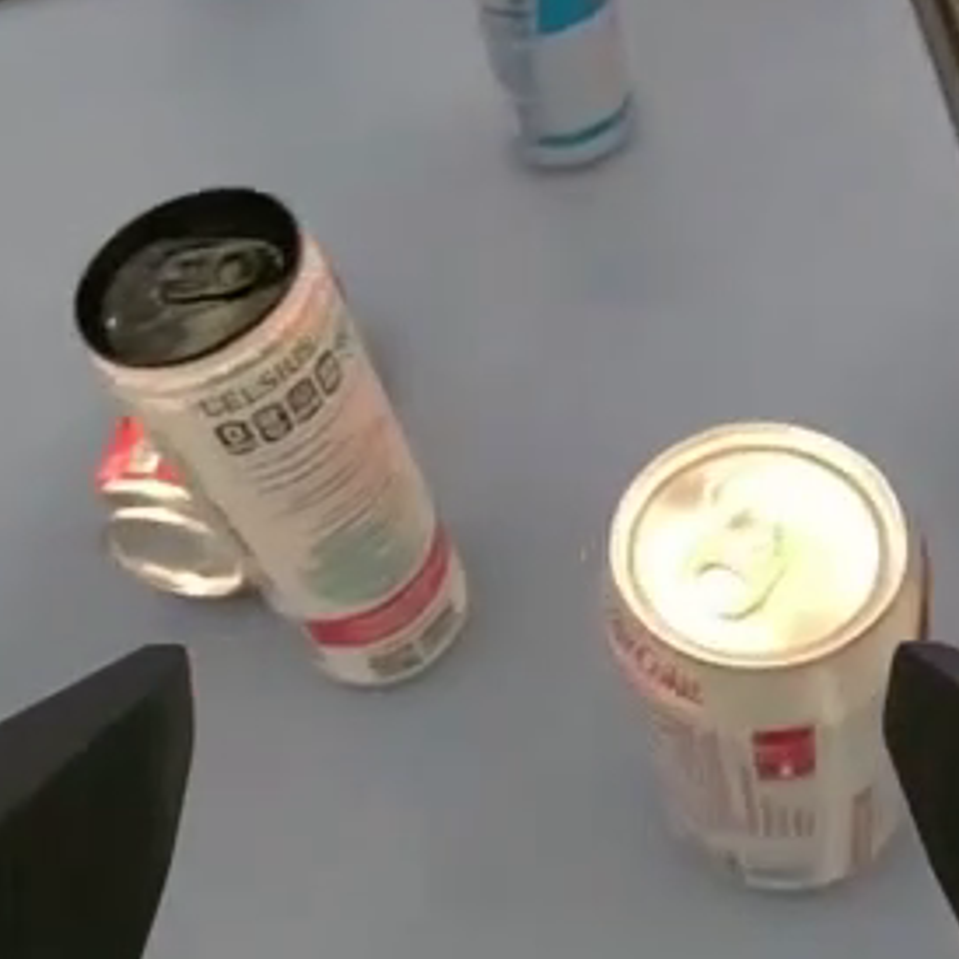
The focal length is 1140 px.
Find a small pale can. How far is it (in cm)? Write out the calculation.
Location: (169, 540)
Opposite edges: (101, 462), (218, 597)
Apparent size = sqrt((218 - 101)^2 + (597 - 462)^2) = 179 px
Actual size ≈ 5.8 cm
Distance from the camera = focal length * actual size / apparent size = 1140 * 5.8 / 179 = 36.9 cm
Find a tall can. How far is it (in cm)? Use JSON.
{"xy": [582, 120], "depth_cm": 46.3}
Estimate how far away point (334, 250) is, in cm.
48.7
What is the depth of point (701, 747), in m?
0.224
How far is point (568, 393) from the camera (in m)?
0.406
